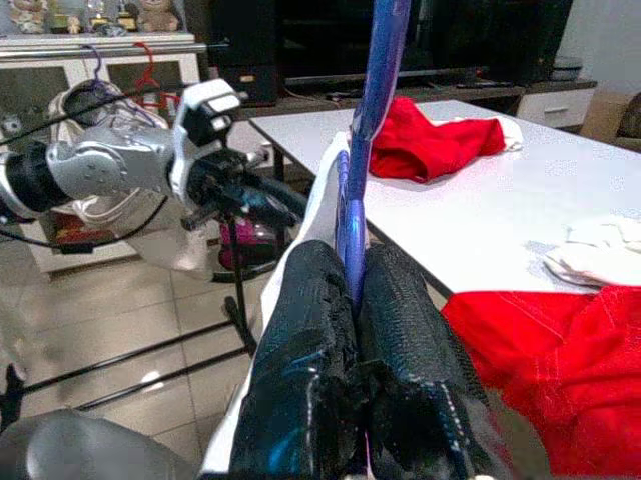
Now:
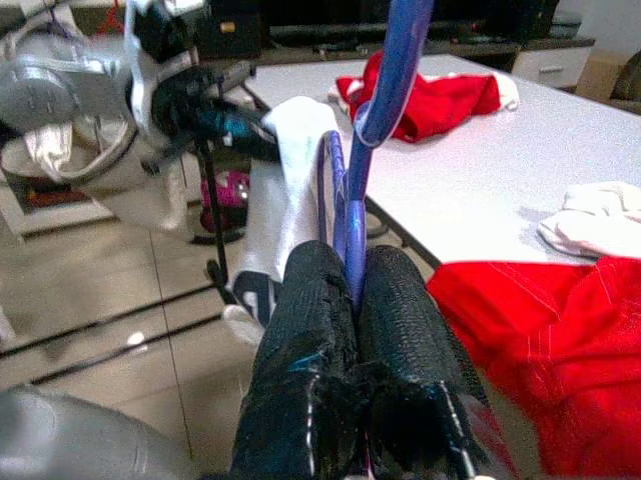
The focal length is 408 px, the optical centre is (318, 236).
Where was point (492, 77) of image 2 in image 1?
[496, 120]
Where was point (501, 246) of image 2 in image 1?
[509, 277]
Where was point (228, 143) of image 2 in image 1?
moved
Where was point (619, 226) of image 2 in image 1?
[620, 257]
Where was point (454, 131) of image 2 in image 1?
[461, 171]
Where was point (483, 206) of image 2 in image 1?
[491, 240]
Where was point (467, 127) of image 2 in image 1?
[474, 167]
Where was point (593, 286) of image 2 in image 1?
[597, 312]
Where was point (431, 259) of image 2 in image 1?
[443, 290]
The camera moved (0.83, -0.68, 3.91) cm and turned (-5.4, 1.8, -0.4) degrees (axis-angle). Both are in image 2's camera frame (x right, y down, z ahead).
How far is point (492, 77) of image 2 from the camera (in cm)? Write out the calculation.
Match in image 1: (496, 120)
Lens distortion: small
With the camera's turn undone = (496, 120) rotated by (5.4, -1.8, 0.4) degrees = (487, 80)
Shift in x = 487 - 492 = -5 px, too small to triangulate
Depth ~ 80.6 cm
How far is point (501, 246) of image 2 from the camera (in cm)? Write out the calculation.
Match in image 1: (509, 277)
Lens distortion: small
With the camera's turn undone = (509, 277) rotated by (5.4, -1.8, 0.4) degrees = (493, 239)
Shift in x = 493 - 501 = -8 px, too small to triangulate
Depth ~ 44.8 cm
